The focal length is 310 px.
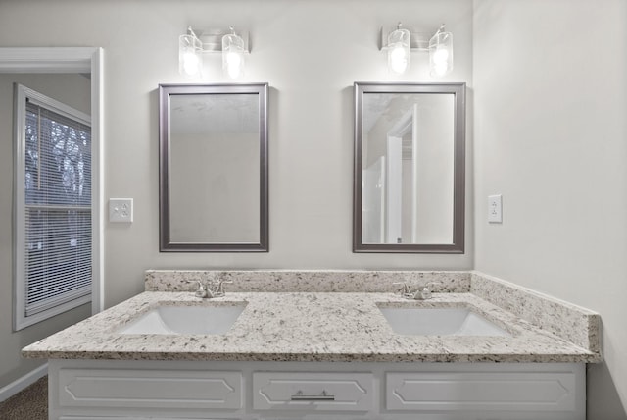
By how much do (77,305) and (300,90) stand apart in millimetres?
2590

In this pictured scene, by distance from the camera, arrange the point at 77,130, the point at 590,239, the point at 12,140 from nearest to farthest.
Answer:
1. the point at 590,239
2. the point at 12,140
3. the point at 77,130

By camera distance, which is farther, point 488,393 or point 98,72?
point 98,72

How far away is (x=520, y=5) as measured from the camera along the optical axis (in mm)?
1156

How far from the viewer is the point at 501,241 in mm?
1273

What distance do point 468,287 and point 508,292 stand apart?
27 centimetres

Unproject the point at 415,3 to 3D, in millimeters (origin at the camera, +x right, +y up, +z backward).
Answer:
(487, 980, -1492)

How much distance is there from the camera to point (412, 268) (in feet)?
4.87

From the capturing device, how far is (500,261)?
1.28 m

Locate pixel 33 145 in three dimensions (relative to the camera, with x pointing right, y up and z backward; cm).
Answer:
(-198, 45, -222)

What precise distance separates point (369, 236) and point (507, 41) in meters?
0.96

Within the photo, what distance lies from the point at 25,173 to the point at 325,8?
7.34 ft

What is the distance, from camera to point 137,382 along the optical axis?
0.89 metres

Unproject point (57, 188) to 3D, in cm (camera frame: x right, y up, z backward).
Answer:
(-199, 16, -243)

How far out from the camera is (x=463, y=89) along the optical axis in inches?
57.9

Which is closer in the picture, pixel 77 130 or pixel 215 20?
pixel 215 20

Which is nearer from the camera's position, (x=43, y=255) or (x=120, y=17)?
(x=120, y=17)

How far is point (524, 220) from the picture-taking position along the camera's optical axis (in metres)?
1.13

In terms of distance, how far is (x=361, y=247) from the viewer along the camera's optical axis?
58.2 inches

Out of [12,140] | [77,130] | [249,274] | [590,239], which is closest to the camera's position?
[590,239]

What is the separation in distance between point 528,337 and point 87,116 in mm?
3289

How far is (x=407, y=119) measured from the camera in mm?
1472

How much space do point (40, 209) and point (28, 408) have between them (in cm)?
128
